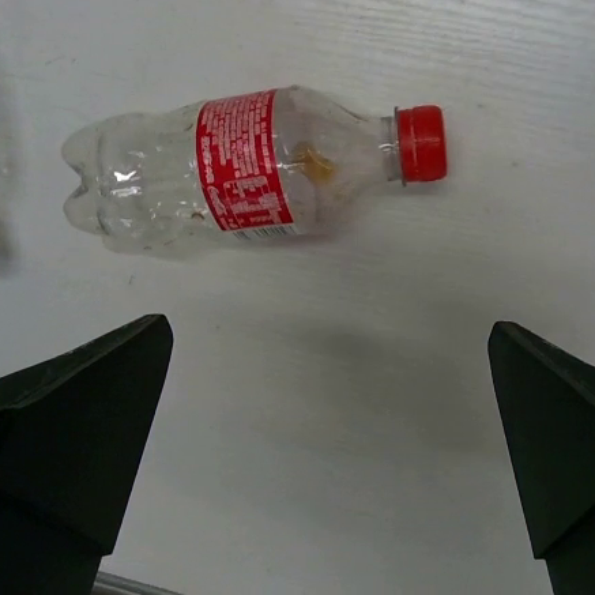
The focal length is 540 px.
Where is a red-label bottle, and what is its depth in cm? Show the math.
Pixel: (244, 166)
Opposite edges: (243, 95), (265, 237)
Apparent span = sqrt((265 - 243)^2 + (237 - 95)^2) = 144 px
Physical span: about 5.7 cm
Depth = focal length * physical span / apparent span = 540 * 5.7 / 144 = 21.4 cm
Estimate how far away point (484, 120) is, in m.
0.240
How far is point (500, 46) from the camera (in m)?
0.232
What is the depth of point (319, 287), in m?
0.274
